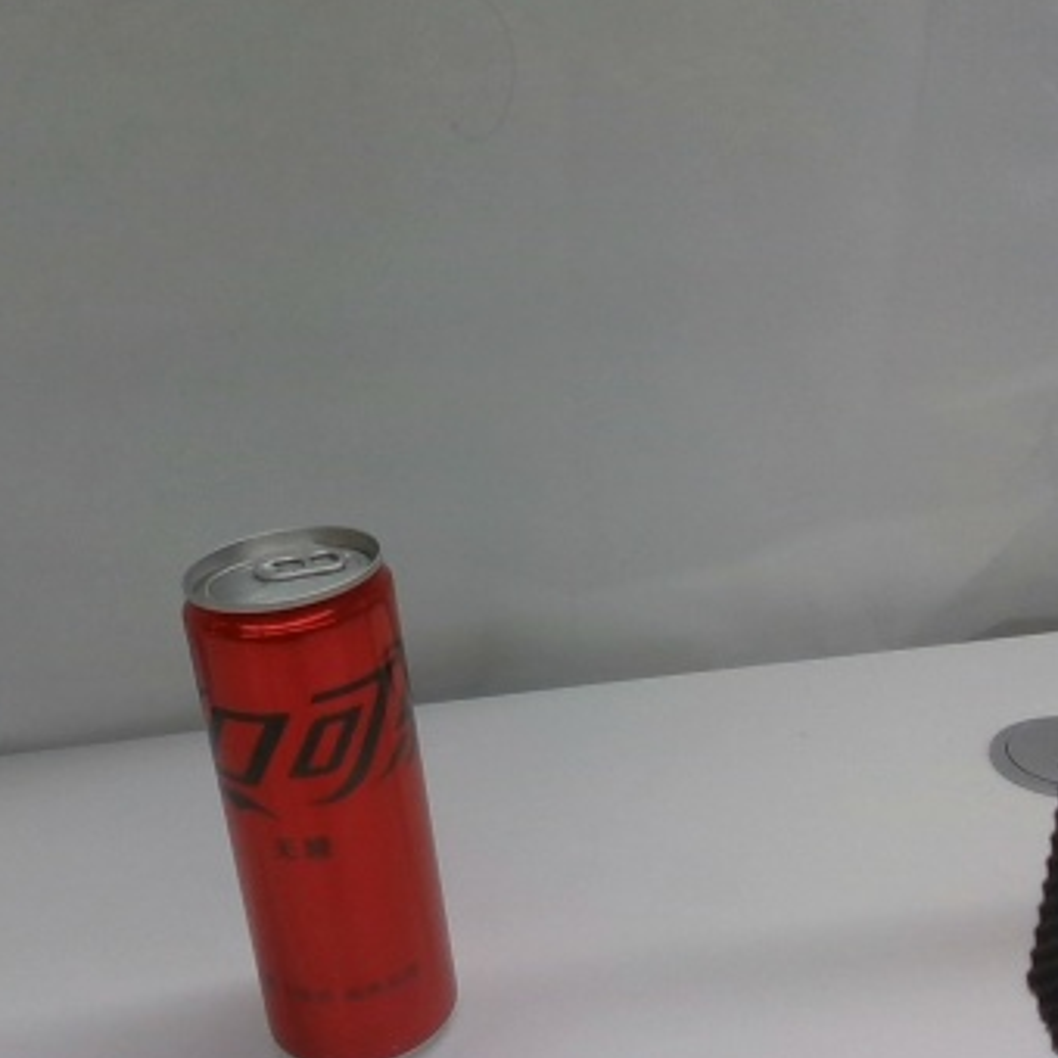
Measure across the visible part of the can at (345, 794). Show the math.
Actual size ≈ 5.4 cm
Edge pixels: (225, 814), (425, 781)
Size in pixels = √((425 - 225)² + (814 - 781)²) = 203 px
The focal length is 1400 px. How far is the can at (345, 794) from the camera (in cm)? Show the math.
Distance from the camera = focal length × actual size / size in pixels = 1400 × 5.4 / 203 = 37.2 cm
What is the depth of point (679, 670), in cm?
63.8
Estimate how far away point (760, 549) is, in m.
0.62
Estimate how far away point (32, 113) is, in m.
0.54
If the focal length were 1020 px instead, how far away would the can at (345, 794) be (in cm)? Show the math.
Distance from the camera = focal length × actual size / size in pixels = 1020 × 5.4 / 203 = 27.1 cm
